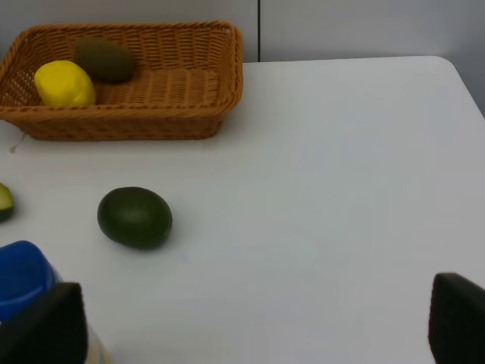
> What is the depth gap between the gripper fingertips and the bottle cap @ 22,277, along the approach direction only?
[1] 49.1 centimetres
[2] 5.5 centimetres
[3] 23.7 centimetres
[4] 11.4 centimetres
[4] 11.4 centimetres
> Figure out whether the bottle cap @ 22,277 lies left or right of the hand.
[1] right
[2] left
[2] left
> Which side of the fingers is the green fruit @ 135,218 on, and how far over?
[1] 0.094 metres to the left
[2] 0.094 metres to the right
[1] 0.094 metres to the left
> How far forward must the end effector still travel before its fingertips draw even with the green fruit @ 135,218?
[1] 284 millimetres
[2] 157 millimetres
[1] 284 millimetres
